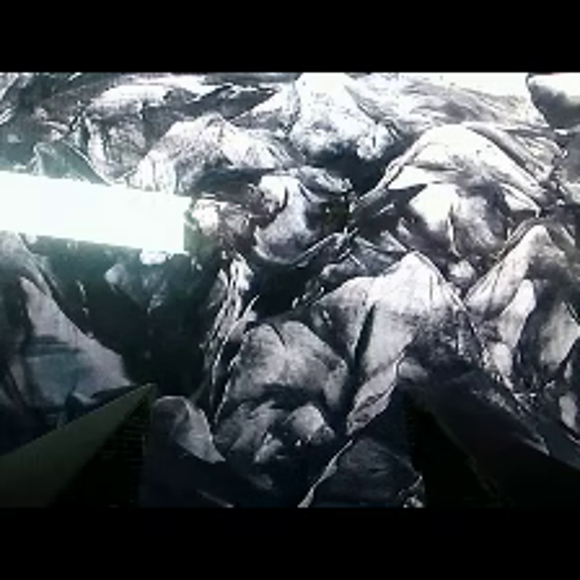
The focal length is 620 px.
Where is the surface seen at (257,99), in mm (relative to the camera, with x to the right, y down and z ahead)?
(-6, -93, 289)

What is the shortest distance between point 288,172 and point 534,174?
11.8 cm

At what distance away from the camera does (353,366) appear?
0.325 metres

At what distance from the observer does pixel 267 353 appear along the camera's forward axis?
32.3 cm

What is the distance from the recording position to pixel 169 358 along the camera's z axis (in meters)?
0.324

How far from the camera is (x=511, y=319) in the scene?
320 mm

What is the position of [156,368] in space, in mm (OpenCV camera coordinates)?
(-60, 36, 325)

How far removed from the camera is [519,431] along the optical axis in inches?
13.27

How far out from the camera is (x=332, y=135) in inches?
11.56

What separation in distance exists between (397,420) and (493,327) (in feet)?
0.230

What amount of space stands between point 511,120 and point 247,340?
0.166 meters

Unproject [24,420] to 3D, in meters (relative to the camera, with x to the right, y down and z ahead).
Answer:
(-0.132, 0.064, 0.332)

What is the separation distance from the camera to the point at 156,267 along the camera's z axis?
0.310 meters

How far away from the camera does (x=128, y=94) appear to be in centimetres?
28.9

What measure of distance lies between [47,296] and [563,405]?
0.276 meters

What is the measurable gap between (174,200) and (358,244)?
0.304 feet

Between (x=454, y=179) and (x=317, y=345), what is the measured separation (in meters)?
0.106

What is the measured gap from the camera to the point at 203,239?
30.7cm
